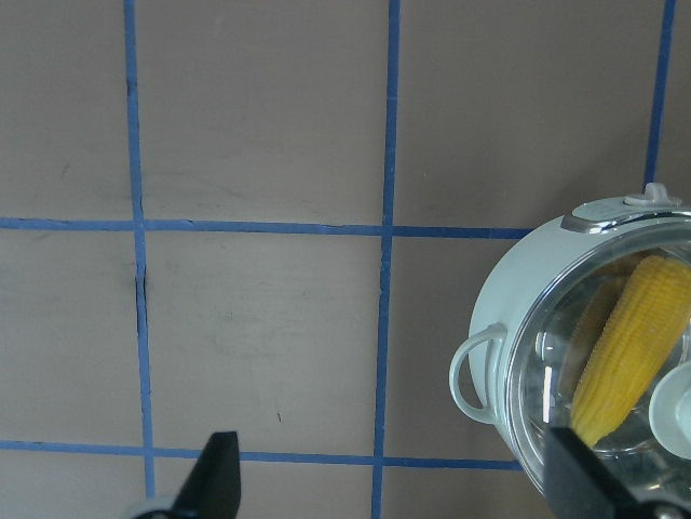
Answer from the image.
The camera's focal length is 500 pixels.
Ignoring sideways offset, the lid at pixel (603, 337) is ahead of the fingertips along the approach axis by 255 mm.
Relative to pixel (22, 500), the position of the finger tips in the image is higher.
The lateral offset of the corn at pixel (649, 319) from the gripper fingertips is 222 mm right.
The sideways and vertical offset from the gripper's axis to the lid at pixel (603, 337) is 201 mm right and 34 mm down.
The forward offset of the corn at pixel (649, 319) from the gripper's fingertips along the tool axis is 227 mm.
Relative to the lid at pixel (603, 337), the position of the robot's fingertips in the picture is lower.
